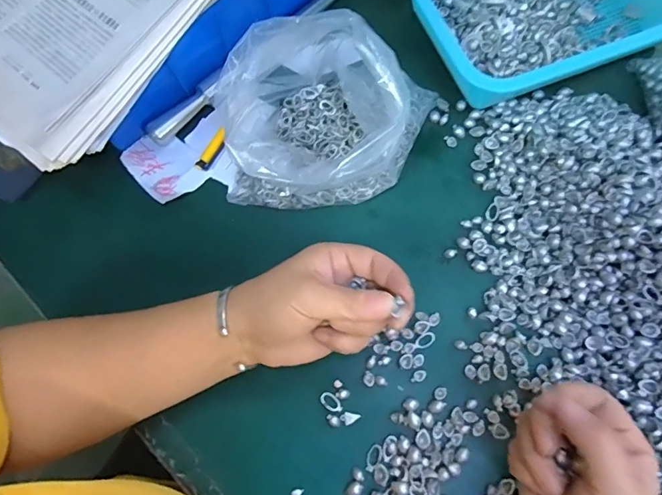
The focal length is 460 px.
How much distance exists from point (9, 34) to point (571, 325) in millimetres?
482

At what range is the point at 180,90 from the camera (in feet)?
1.355

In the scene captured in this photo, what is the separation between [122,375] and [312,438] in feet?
0.455

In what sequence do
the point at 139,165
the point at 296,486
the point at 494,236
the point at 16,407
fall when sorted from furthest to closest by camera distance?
the point at 139,165 → the point at 494,236 → the point at 296,486 → the point at 16,407

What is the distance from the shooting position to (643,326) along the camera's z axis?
1.072 ft

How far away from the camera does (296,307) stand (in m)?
0.279

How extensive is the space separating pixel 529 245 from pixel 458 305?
0.077m

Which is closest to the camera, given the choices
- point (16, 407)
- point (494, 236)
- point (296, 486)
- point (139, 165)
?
point (16, 407)

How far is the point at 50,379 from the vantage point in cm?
28.3

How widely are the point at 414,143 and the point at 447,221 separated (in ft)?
0.259

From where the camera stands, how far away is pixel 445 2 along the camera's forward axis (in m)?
0.439

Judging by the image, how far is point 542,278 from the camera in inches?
14.00

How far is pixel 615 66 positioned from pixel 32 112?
1.642 feet

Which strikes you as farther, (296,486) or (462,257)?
(462,257)

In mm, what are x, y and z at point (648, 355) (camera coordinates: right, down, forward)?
(230, 77, 323)

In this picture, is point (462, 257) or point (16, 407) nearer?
point (16, 407)

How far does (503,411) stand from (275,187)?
0.249 metres

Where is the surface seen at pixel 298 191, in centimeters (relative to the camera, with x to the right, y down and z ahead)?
(-2.7, -4.9, 38.6)

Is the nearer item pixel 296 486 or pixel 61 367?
pixel 61 367

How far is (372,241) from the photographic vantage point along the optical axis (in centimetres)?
39.5

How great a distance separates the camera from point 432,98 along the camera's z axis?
41.4cm

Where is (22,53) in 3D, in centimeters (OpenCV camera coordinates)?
(-22.8, -14.5, 34.2)

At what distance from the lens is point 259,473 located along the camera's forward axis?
1.108 ft
